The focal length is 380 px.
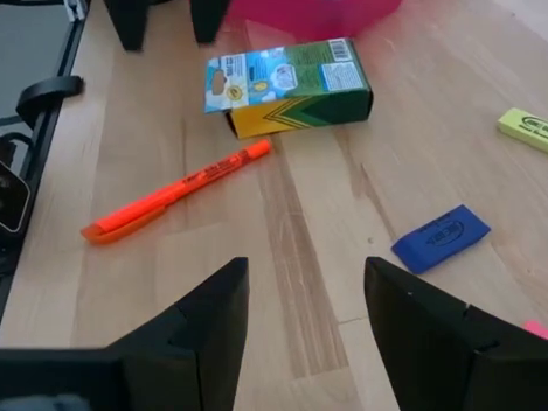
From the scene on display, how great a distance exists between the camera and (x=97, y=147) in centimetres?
29.7

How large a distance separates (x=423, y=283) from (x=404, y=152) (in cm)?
18.5

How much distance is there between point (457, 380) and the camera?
2.49 inches

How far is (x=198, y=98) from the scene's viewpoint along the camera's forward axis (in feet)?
1.056

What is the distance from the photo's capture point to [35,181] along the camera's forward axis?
0.918 ft

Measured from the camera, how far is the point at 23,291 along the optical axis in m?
0.223

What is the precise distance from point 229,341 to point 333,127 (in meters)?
0.224

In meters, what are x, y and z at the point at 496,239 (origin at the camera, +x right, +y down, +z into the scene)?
(0.121, 0.019, 0.207)

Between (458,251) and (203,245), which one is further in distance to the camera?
(203,245)

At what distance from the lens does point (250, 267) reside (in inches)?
8.48

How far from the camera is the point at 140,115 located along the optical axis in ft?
1.042

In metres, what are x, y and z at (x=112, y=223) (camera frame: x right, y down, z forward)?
(-0.101, 0.011, 0.235)

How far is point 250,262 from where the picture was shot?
21.8 cm

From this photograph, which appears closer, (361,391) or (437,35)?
(361,391)

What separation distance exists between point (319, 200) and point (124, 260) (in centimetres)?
12.6

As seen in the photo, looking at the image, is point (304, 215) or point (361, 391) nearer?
point (361, 391)

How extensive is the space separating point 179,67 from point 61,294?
0.761 feet

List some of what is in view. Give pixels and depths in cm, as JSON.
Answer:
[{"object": "pen", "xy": [175, 193], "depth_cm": 24.8}]
